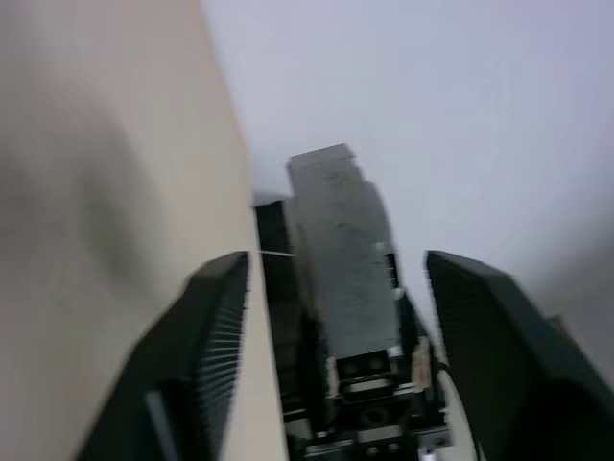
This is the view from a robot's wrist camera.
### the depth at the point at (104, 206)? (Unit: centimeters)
Maybe 20.0 cm.

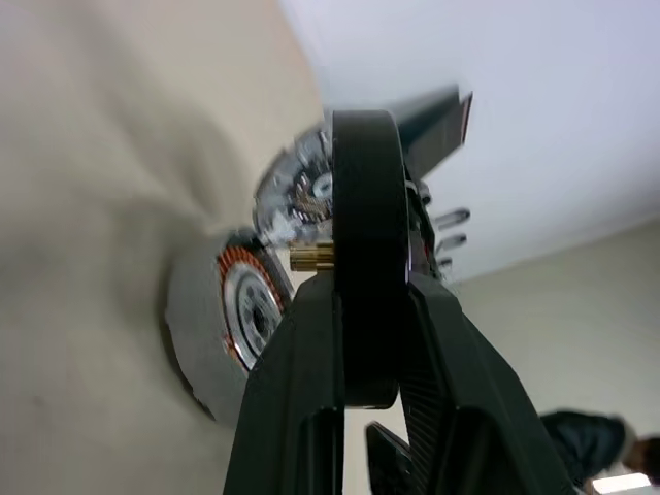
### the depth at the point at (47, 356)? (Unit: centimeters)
Maybe 11.2 cm.

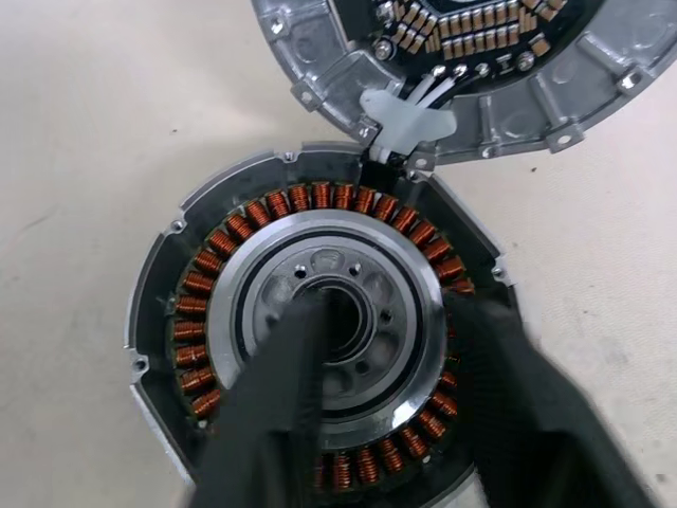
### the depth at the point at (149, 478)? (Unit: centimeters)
Maybe 11.1 cm.

